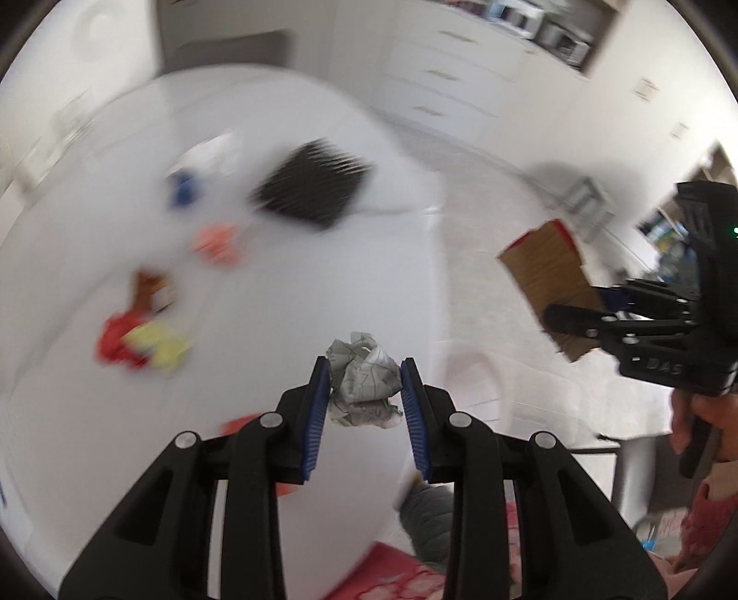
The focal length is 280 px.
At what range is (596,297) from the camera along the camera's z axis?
0.465 ft

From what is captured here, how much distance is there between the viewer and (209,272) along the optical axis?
280mm

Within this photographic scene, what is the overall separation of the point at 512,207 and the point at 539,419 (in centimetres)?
129.4

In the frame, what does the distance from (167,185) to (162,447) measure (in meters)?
0.350

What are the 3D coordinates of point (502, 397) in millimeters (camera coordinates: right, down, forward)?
(292, 201, 522)

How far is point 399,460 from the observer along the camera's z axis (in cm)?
23.7

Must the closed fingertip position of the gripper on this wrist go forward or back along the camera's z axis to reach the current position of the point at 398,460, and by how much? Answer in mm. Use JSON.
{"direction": "forward", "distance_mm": 107}

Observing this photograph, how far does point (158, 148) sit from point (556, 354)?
170.6cm

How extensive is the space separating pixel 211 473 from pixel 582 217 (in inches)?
103.83

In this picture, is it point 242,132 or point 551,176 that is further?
point 551,176

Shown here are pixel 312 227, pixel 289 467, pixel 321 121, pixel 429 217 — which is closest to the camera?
pixel 289 467

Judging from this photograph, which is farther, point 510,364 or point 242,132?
point 510,364

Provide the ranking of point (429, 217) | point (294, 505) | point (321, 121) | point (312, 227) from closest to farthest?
point (294, 505) < point (312, 227) < point (429, 217) < point (321, 121)

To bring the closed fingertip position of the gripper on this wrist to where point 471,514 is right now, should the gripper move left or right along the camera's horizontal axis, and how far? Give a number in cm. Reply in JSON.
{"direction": "right", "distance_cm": 2.3}

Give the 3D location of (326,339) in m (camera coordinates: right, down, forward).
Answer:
(-0.036, 0.036, 0.274)

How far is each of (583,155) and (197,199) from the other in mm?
2260

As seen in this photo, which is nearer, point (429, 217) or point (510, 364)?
point (429, 217)

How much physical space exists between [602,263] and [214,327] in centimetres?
246.8

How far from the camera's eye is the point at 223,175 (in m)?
0.336

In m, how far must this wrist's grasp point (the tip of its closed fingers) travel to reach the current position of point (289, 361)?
0.148

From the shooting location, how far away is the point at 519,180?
176.6 centimetres

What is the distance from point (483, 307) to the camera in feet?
4.050

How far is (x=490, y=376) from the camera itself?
21.90 inches

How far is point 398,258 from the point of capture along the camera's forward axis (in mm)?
326

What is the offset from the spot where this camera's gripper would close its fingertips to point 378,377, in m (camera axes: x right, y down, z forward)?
(0.007, -0.002, -0.010)

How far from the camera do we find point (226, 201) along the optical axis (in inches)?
12.66

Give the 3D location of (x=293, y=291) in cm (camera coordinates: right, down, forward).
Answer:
(-7.3, -1.1, 28.9)
